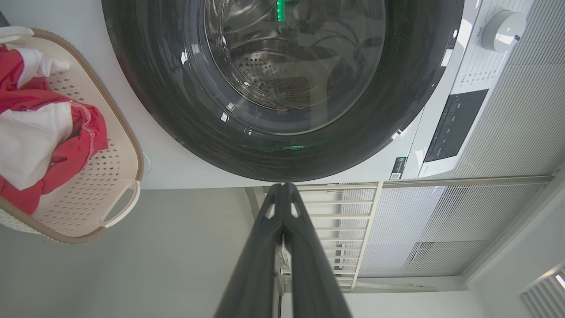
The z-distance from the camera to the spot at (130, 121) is 419 mm.
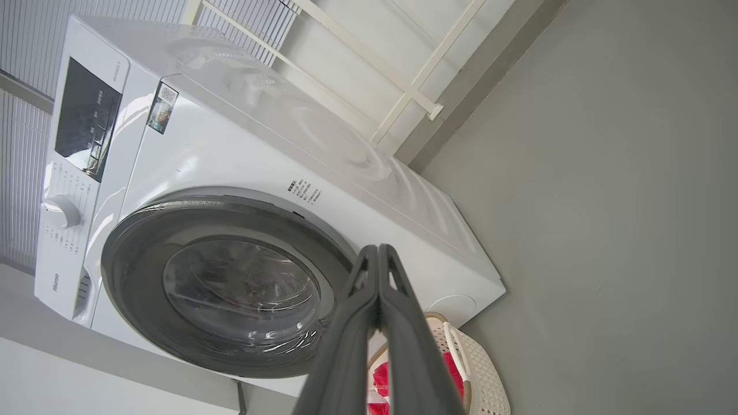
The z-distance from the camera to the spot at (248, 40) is 1201 mm.
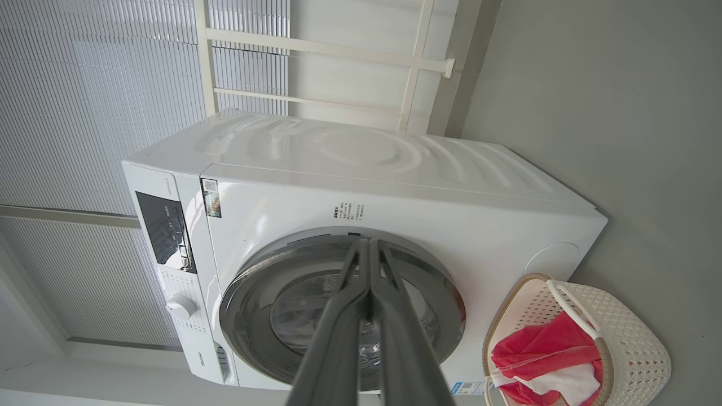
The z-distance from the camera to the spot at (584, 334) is 458 mm.
